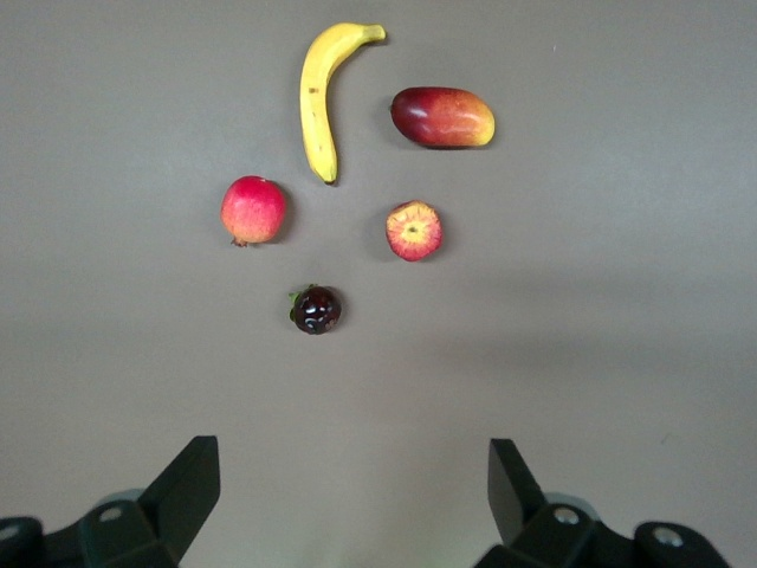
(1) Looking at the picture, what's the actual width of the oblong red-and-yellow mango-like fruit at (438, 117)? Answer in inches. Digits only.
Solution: 2.5
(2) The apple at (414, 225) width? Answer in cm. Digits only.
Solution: 6.2
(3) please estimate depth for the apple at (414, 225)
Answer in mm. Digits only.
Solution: 524
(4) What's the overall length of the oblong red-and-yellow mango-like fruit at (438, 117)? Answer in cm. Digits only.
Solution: 11.7
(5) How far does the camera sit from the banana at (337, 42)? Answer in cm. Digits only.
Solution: 52.5
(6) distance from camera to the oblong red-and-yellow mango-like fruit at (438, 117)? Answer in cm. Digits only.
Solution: 51.2
